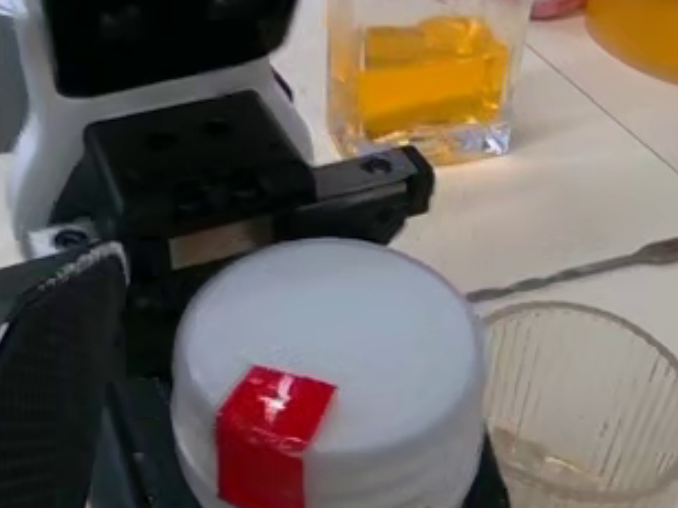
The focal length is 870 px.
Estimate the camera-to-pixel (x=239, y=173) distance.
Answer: 5.9 inches
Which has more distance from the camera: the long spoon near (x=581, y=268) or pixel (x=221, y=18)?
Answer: The long spoon near (x=581, y=268)
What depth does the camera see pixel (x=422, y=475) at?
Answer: 4.0 inches
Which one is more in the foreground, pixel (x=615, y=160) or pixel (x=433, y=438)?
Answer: Pixel (x=433, y=438)
